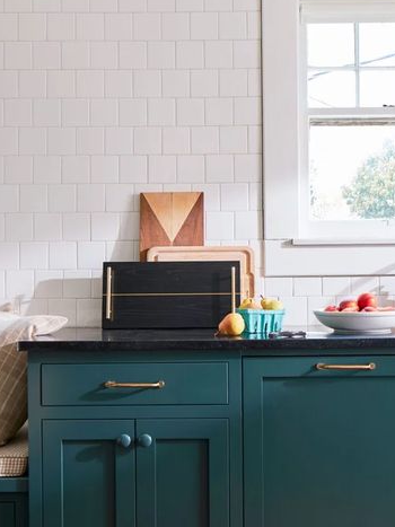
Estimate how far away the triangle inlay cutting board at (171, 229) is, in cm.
307.6
